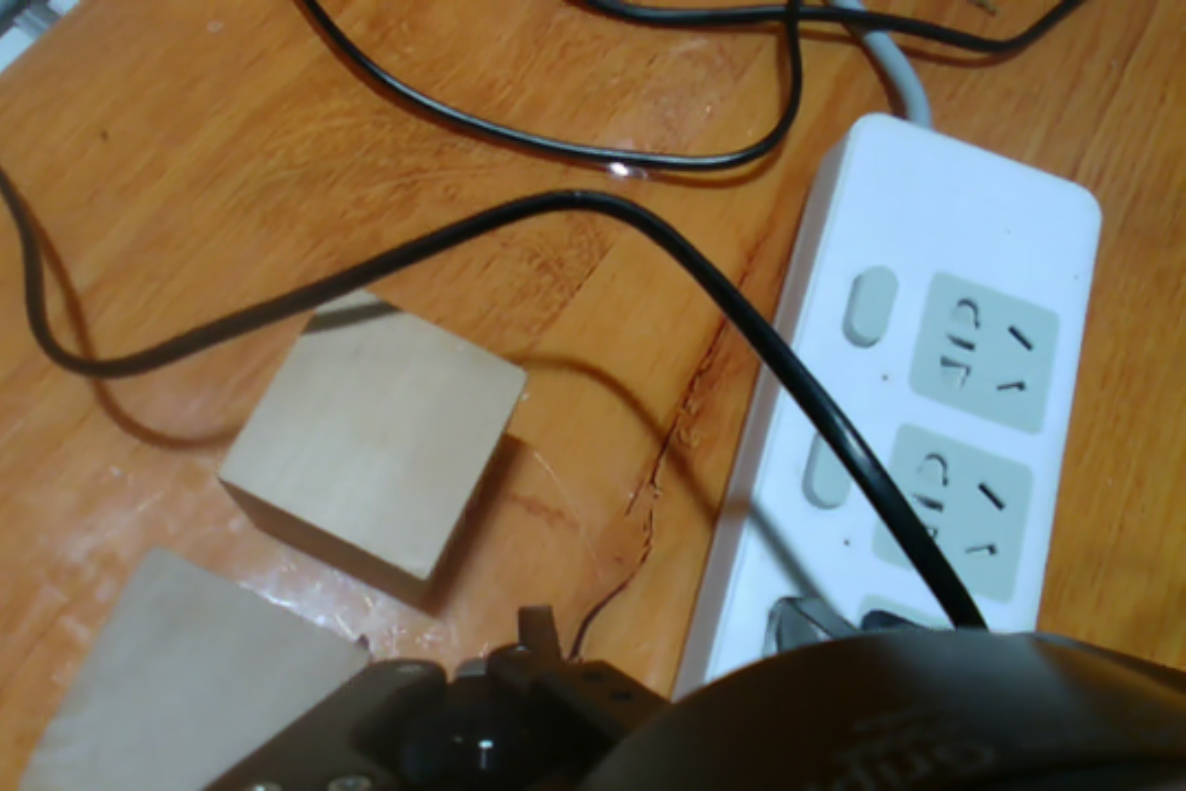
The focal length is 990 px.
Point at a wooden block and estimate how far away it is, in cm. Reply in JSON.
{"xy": [374, 431], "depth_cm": 20.6}
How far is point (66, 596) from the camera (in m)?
0.238
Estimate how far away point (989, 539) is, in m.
0.233
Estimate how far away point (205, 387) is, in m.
0.257
